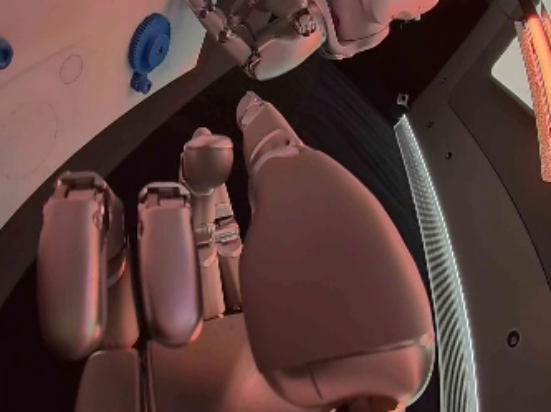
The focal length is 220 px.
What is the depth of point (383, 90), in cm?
283.5
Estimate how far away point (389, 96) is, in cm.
286.5
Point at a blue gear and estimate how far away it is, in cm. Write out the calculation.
Pixel: (149, 45)
Edge pixels: (131, 83), (164, 17)
Apparent size = sqrt((164 - 131)**2 + (83 - 17)**2) = 74 px
Physical size ~ 7.5 cm
Distance from the camera = focal length * physical size / apparent size = 220 * 7.5 / 74 = 22.3 cm
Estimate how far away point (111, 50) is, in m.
0.18
